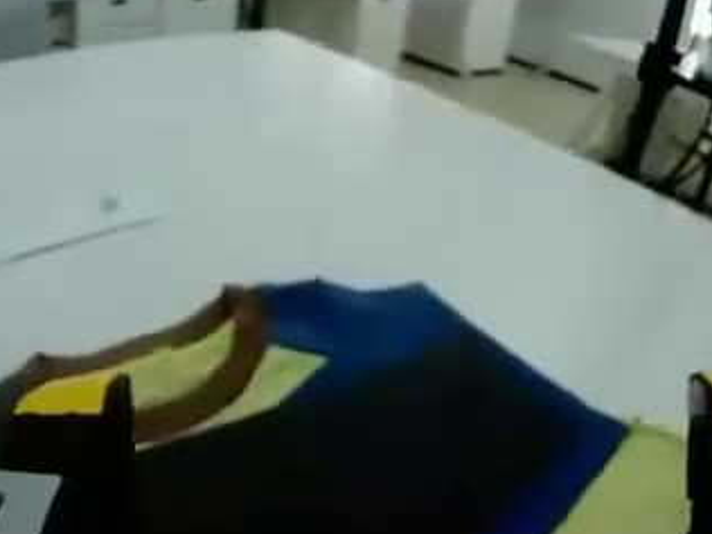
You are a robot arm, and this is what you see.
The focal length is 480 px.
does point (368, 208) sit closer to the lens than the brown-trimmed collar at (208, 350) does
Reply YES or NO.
NO

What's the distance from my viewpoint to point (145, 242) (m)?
0.303

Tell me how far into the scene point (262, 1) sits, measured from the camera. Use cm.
262.0

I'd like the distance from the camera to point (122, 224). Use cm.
31.6

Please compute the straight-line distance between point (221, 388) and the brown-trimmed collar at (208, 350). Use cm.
2.6

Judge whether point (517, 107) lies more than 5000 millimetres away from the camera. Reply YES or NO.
NO

